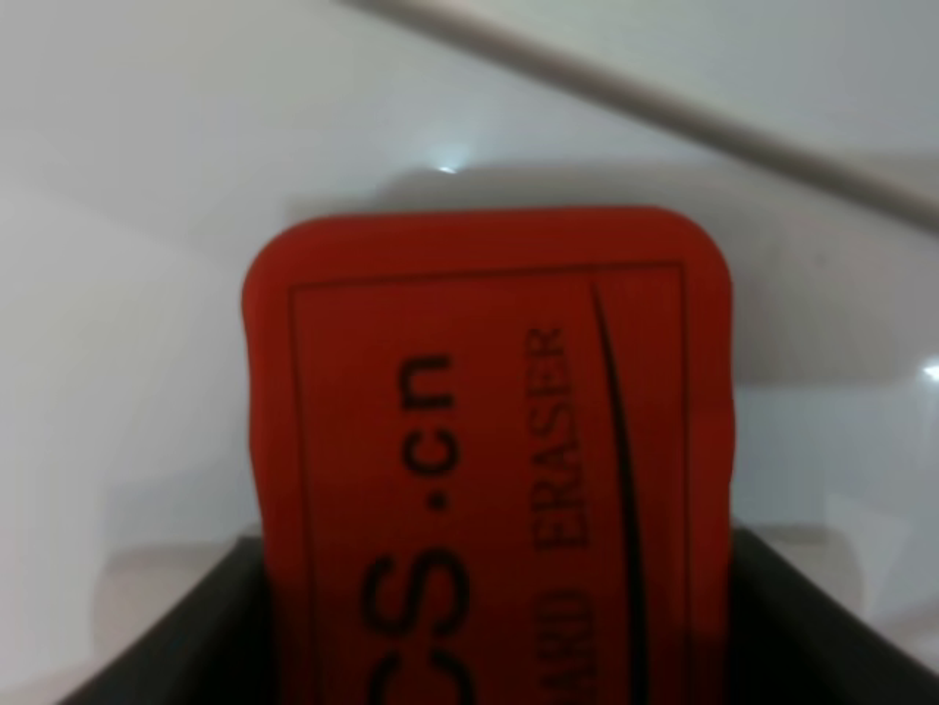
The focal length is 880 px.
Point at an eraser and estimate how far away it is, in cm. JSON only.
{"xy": [486, 441], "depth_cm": 9.9}
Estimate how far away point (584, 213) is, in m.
0.098
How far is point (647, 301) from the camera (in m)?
0.098
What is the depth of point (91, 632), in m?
0.125
